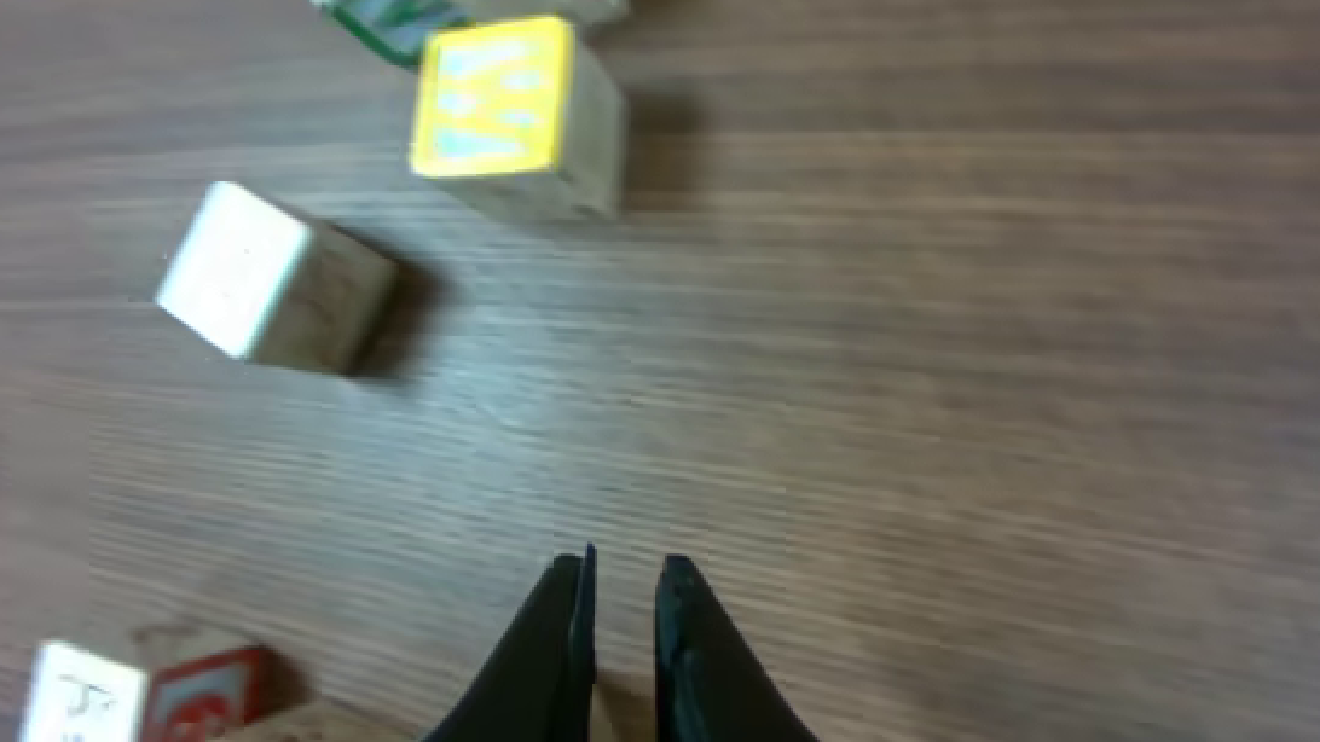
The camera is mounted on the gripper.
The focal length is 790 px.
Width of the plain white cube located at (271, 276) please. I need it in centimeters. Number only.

4.3

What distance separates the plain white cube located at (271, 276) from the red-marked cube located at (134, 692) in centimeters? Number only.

8.4

